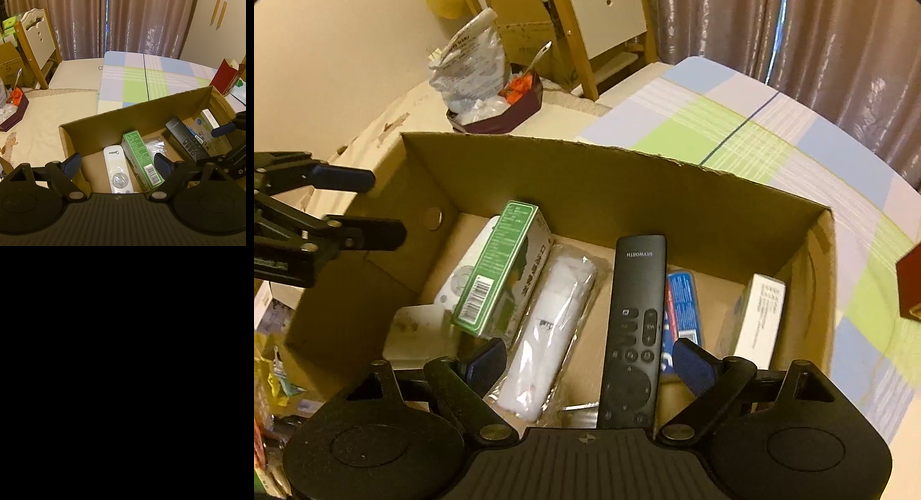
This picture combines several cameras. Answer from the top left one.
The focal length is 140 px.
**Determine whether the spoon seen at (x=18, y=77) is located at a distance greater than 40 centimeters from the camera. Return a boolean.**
true

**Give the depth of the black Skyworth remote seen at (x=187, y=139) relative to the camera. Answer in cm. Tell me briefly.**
28.5 centimeters.

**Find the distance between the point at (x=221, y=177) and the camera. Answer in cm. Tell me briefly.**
6.9 centimeters.

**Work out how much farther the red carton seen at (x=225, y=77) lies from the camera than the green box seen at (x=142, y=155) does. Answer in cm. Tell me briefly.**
Around 13.9 centimeters, I think.

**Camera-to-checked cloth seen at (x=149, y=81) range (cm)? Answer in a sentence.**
I'd say 44.8 centimeters.

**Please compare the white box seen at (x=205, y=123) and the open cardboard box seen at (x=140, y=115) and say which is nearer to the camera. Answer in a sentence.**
It looks like the open cardboard box is nearer.

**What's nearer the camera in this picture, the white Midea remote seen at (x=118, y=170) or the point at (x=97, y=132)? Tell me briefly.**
The point at (x=97, y=132), by the look of it.

